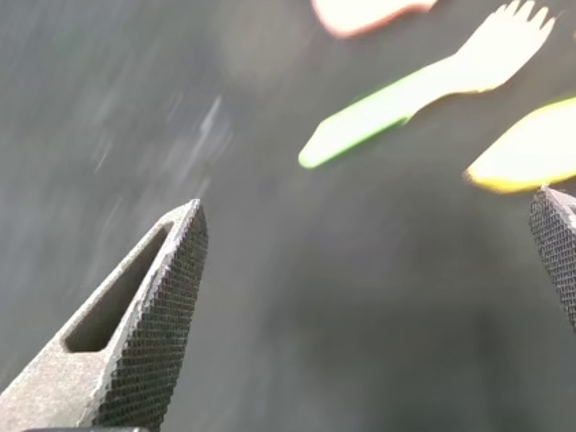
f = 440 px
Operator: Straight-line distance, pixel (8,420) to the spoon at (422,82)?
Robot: Around 27.5 centimeters.
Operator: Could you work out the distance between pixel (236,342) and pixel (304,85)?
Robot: approx 17.3 centimeters
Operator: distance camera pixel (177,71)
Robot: It's about 30.2 centimeters away.
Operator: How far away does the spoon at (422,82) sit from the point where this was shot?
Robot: It's roughly 28.0 centimeters from the lens.
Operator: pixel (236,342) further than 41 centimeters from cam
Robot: No.
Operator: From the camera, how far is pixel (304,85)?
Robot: Estimated at 29.5 centimeters.
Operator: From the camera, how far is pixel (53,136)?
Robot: Maybe 27.7 centimeters.
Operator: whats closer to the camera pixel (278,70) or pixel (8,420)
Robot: Going with pixel (8,420).
